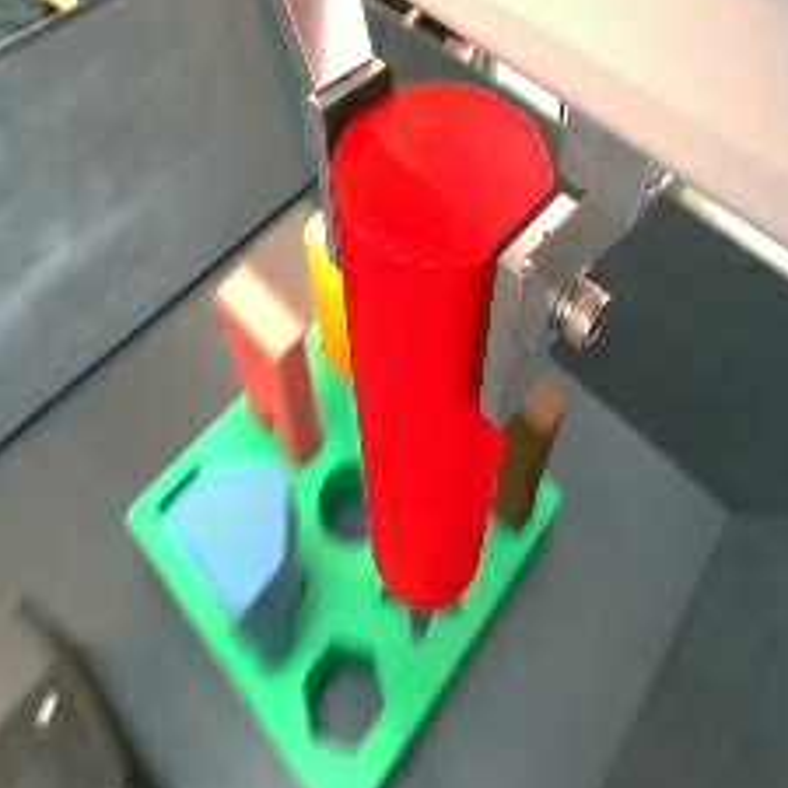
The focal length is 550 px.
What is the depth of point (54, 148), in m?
0.493
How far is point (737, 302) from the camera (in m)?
0.381
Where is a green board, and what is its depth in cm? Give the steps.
Position in the image: (344, 618)
Endpoints: (158, 478), (456, 669)
Span in pixels = √((456 − 158)² + (669 − 478)²) = 354 px
Actual span ≈ 24.1 cm
Distance from the camera = focal length × actual span / span in pixels = 550 × 24.1 / 354 = 37.4 cm
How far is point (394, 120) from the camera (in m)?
0.133
